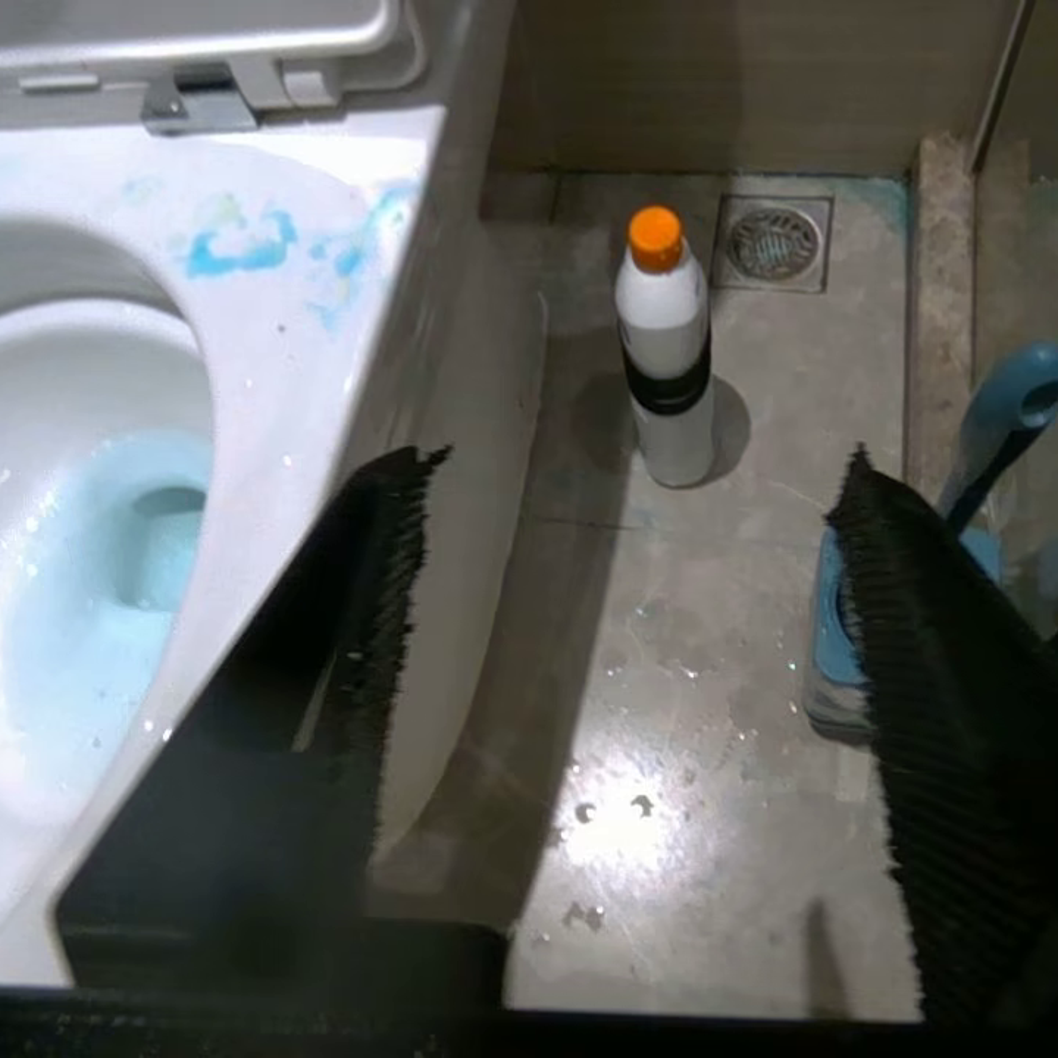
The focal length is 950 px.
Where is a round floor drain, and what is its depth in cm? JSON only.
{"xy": [769, 237], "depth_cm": 91.0}
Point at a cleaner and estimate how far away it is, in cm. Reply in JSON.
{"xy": [659, 276], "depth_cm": 57.4}
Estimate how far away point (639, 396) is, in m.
0.684
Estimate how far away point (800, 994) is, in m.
0.661
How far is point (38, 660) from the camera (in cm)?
54.9
